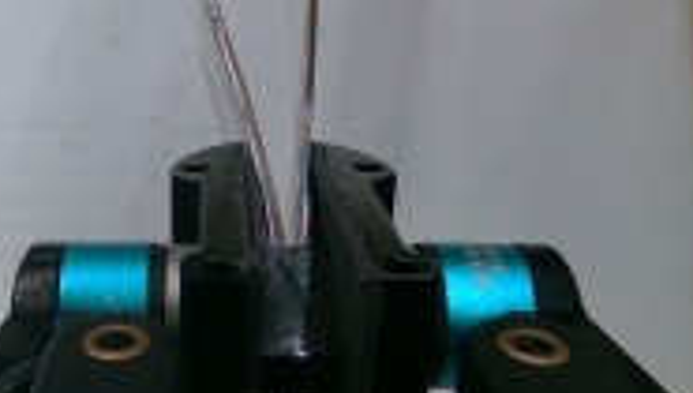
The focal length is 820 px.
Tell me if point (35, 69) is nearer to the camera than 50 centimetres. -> yep
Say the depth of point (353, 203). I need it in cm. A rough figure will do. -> 10 centimetres
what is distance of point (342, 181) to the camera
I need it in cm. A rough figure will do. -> 11 centimetres
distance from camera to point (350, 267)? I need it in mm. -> 87 millimetres
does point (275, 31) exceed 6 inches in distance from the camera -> yep
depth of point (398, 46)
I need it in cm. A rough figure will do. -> 33 centimetres
